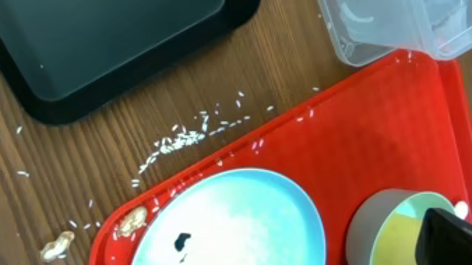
The red tray seen at (x=376, y=135) is located 395 millimetres from the end effector's fingertips.
Centering the tool tip on the black tray seen at (x=106, y=66) calls for a sideways translation of 70 millimetres left.
The along-axis distance from the fingertips to the light blue plate seen at (x=252, y=254) works out to 212 millimetres.
Measured sideways from the fingers, the position of the light blue plate seen at (x=252, y=254) is 44 millimetres right.
In the camera picture, the vertical way to aim at the light blue plate seen at (x=252, y=254) is down.
